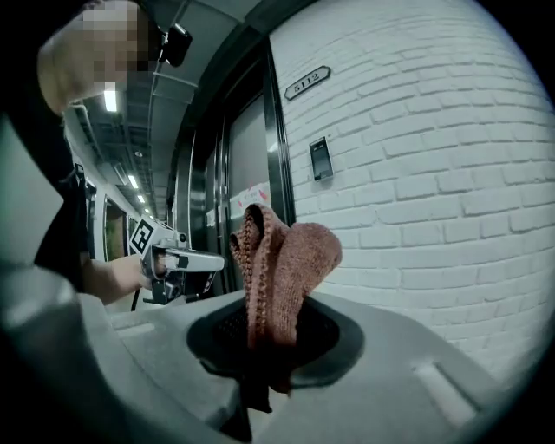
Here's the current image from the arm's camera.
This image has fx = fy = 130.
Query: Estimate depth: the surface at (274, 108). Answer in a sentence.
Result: Measured from the camera, the surface at (274, 108) is 567 mm away.
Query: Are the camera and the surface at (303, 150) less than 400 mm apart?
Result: No.
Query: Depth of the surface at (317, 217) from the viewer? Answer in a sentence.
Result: Seen from the camera, the surface at (317, 217) lies at a depth of 477 mm.
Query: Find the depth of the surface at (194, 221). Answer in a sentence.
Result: The picture puts the surface at (194, 221) at a depth of 2059 mm.
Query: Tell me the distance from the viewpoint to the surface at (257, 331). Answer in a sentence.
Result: The depth of the surface at (257, 331) is 63 mm.
